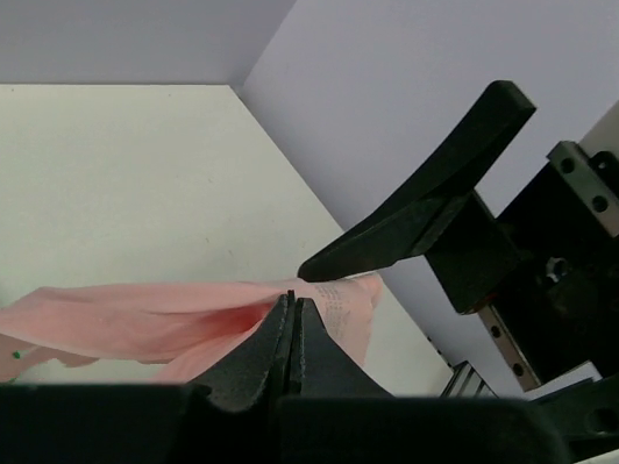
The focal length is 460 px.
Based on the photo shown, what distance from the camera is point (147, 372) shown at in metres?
0.476

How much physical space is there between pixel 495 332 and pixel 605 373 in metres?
0.057

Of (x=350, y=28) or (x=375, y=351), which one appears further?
(x=350, y=28)

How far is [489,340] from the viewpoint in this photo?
0.807m

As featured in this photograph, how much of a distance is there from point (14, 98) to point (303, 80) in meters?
0.482

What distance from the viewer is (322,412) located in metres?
0.032

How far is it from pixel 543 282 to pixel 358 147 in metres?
0.677

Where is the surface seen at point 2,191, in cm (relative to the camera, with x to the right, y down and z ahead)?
(-33.7, -4.4, 50.3)

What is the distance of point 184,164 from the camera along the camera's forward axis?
2.313ft

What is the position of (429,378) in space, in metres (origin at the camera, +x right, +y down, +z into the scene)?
(0.204, 0.248, 0.757)

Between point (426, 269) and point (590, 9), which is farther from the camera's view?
point (426, 269)

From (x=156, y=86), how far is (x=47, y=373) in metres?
0.520

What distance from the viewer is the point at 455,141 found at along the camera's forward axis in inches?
7.60

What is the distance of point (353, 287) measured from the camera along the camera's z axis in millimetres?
207

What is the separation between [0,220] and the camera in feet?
1.578

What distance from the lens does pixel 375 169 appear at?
84.4cm

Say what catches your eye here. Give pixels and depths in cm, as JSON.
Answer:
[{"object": "pink fabric", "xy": [143, 318], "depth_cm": 16.9}]

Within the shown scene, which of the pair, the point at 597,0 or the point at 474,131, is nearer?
the point at 474,131
